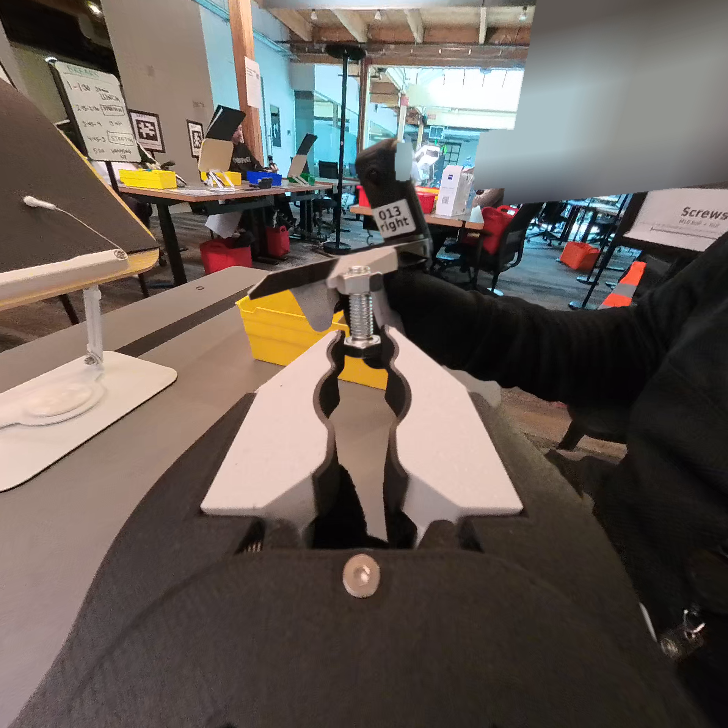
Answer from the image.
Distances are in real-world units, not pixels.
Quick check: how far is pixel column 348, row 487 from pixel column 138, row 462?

22.9 cm

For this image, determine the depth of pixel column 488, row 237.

223.6 cm

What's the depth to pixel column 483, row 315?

30.9 cm

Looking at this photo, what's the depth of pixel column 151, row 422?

37.9 cm

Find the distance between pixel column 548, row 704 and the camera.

3.8 cm

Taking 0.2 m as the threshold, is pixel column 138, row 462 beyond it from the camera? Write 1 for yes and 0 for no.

1

